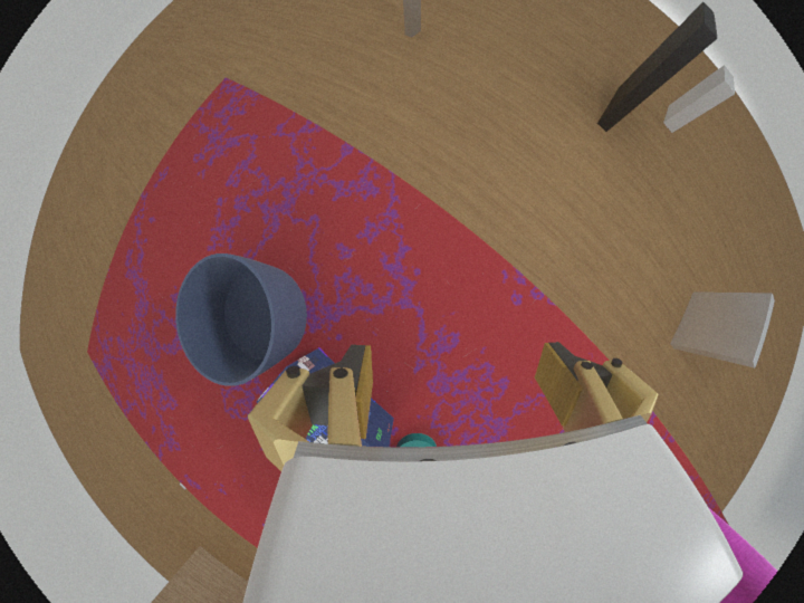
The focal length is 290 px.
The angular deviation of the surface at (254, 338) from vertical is 90 deg.
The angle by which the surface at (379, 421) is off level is 90 deg.
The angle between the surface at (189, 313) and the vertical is 2 deg.
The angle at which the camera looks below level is 87 deg.
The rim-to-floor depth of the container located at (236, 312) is 8.2 cm.
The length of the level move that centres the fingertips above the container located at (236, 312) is 20.0 cm.
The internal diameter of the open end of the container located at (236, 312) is 12.0 cm.
